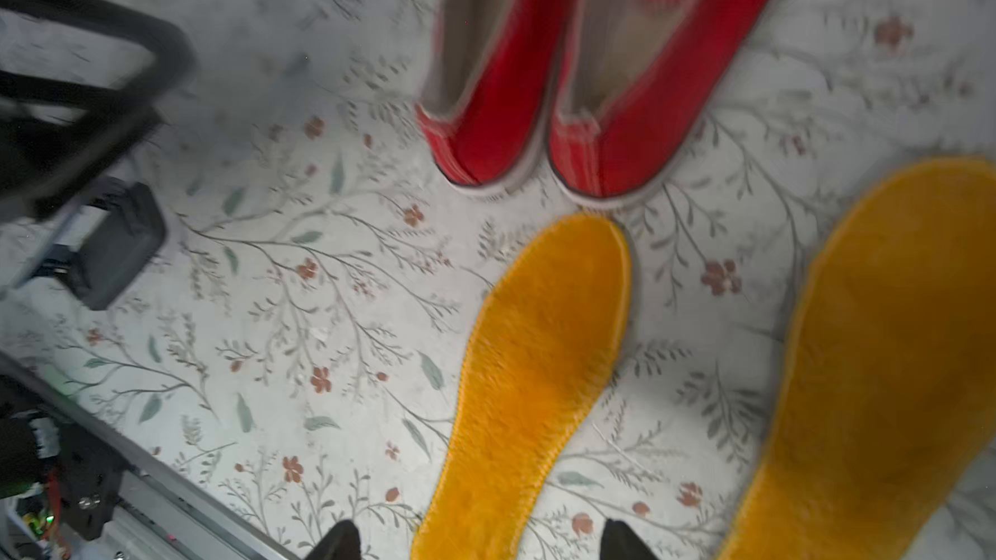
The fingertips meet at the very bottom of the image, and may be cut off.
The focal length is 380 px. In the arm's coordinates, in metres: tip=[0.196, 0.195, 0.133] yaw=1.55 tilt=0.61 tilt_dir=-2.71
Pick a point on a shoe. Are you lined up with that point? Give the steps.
Shoe: pixel (648, 50)
Going straight down, the gripper lands at: (549, 446)
Offset right in the image ≈ 0.050 m
Offset up in the image ≈ 0.164 m
Image right, in the arm's axes = (cos(yaw), sin(yaw)) = (cos(1.55), sin(1.55)) = (0.021, 1.000)
Image up, in the arm's axes = (-sin(yaw), cos(yaw)) = (-1.000, 0.021)
Move = offset right * image right + offset up * image up = 0.050 * (0.021, 1.000) + 0.164 * (-1.000, 0.021) = (-0.163, 0.053) m
New position = tip + move = (0.196, 0.195) + (-0.163, 0.053) = (0.033, 0.248) m
Length of the move = sqrt((-0.163)^2 + 0.053^2) = 0.171 m
Lined up (within 0.02 m)? 0.171 >= 0.02, so no
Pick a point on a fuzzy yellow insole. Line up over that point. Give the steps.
Fuzzy yellow insole: pixel (548, 332)
Going straight down, the gripper lands at: (549, 446)
Offset right in the image ≈ 0.000 m
Offset up in the image ≈ 0.058 m
Image right, in the arm's axes = (cos(yaw), sin(yaw)) = (cos(1.55), sin(1.55)) = (0.021, 1.000)
Image up, in the arm's axes = (-sin(yaw), cos(yaw)) = (-1.000, 0.021)
Move = offset right * image right + offset up * image up = 0.000 * (0.021, 1.000) + 0.058 * (-1.000, 0.021) = (-0.058, 0.001) m
New position = tip + move = (0.196, 0.195) + (-0.058, 0.001) = (0.138, 0.196) m
Length of the move = sqrt((-0.058)^2 + 0.001^2) = 0.058 m
Lined up to begin with (within 0.02 m)? 0.058 >= 0.02, so no
